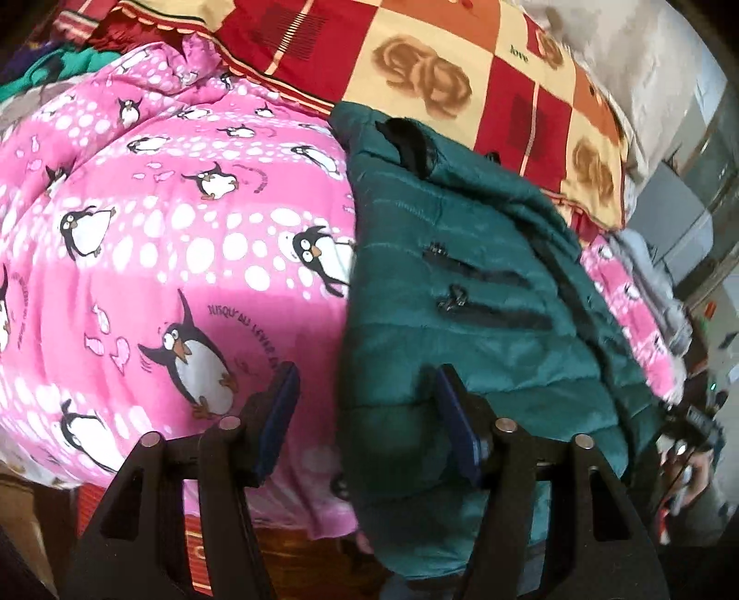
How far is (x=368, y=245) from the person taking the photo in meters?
0.175

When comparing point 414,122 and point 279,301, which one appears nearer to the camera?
point 279,301

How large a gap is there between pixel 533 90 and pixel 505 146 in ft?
0.619

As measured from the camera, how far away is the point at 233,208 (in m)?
0.164

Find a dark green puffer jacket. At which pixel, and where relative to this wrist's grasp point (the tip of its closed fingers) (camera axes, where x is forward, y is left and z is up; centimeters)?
(467, 296), offset (4.3, -6.4, 4.0)

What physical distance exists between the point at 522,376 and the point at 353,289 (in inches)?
4.37

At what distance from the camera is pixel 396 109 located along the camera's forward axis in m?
0.419

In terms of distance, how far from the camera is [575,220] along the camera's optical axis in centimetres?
56.5

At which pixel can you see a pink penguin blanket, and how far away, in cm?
[153,240], 13.1 cm

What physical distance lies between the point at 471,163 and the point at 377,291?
0.200 meters

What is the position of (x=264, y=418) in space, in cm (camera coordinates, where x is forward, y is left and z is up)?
(7.7, 3.0, -3.4)

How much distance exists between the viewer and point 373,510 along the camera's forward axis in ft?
0.276

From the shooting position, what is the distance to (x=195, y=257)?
13.6cm

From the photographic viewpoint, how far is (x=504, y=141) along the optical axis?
47.4cm

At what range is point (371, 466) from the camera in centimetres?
9.4

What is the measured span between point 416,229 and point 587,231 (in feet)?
2.183

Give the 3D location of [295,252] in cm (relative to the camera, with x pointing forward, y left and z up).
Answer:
(15.9, 4.0, 3.0)

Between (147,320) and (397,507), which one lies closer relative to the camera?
(397,507)

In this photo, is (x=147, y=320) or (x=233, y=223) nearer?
(x=147, y=320)
